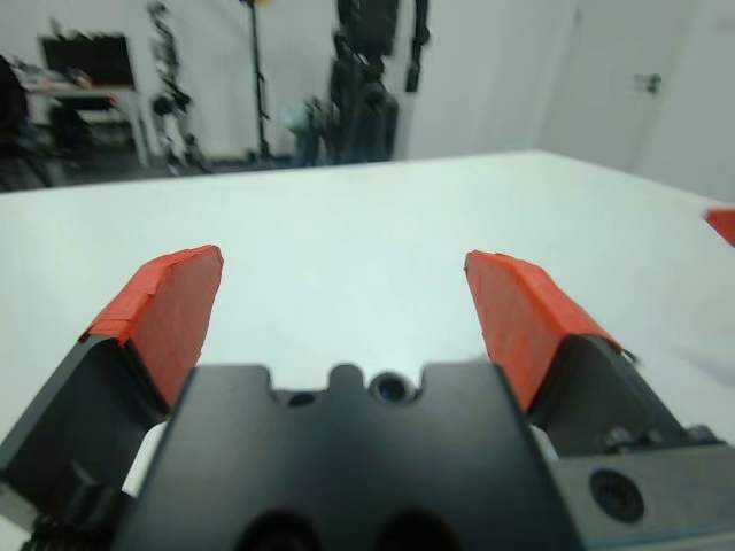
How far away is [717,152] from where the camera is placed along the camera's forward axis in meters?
2.17

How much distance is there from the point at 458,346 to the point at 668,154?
3298 mm

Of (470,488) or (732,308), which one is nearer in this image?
(470,488)

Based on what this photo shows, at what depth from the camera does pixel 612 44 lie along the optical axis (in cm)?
264.2

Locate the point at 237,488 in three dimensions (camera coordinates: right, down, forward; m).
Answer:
(-0.014, 0.025, 0.044)

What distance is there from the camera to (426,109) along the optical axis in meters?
3.06

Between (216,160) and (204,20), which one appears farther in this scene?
(216,160)

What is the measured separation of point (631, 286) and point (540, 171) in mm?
570

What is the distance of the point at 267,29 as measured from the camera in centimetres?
303.8

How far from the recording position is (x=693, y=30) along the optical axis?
6.984ft

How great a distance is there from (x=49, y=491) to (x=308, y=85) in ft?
12.60

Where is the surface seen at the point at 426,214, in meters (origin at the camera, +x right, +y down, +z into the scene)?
(0.121, -0.112, 0.516)

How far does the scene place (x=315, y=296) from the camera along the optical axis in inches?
12.16

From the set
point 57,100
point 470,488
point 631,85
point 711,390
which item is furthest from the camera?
point 57,100

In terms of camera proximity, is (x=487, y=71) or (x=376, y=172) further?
(x=487, y=71)

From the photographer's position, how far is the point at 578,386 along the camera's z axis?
0.246 ft

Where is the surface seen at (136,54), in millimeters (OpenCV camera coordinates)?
(-1793, -2005, 2915)

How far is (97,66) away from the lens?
3170 mm

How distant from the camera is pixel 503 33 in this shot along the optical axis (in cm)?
284.7

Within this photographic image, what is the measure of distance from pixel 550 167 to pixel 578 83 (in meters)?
2.98

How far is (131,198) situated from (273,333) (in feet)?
1.40

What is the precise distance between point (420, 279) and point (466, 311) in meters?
0.06

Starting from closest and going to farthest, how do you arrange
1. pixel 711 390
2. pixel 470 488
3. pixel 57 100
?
1. pixel 470 488
2. pixel 711 390
3. pixel 57 100
